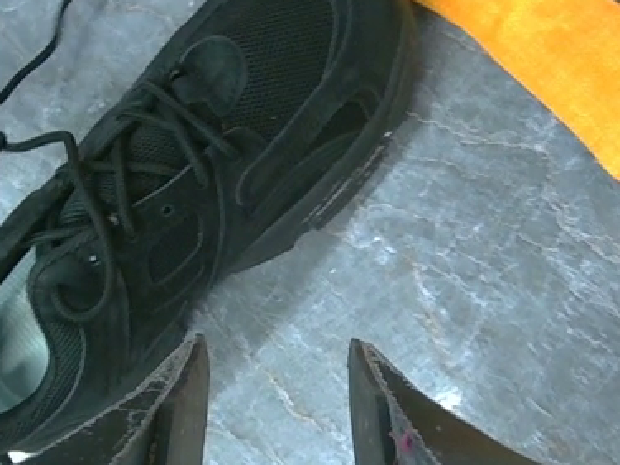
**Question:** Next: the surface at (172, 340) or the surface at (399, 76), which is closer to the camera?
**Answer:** The surface at (399, 76).

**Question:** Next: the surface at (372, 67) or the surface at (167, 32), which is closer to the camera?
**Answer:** The surface at (372, 67).

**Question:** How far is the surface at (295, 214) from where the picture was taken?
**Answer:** About 272 mm.

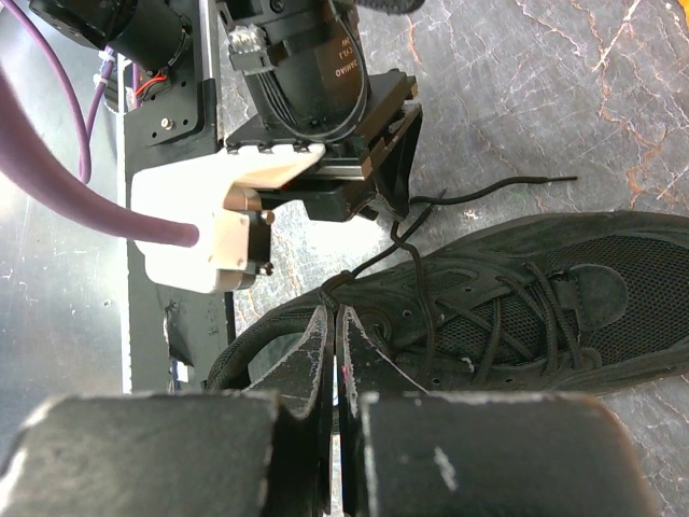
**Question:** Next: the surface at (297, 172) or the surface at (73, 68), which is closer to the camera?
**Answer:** The surface at (297, 172).

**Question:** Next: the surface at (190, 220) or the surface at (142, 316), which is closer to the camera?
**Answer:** The surface at (190, 220).

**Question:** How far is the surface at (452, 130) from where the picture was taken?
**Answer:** About 295 mm.

